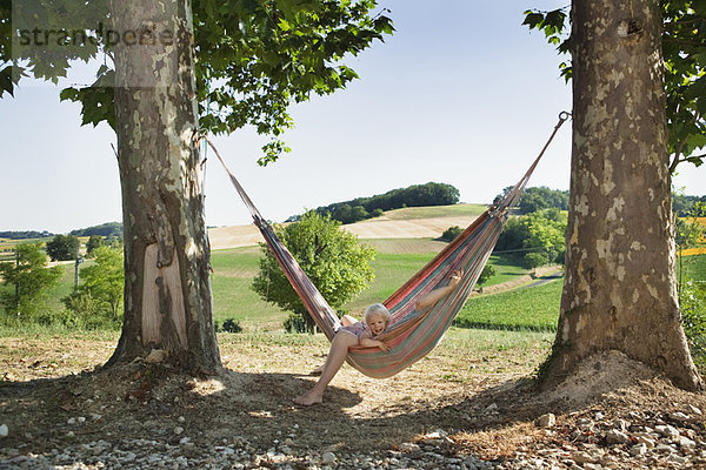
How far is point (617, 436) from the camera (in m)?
2.338
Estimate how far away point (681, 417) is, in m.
2.496
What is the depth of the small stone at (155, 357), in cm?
303.7
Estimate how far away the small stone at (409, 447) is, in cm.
236.5
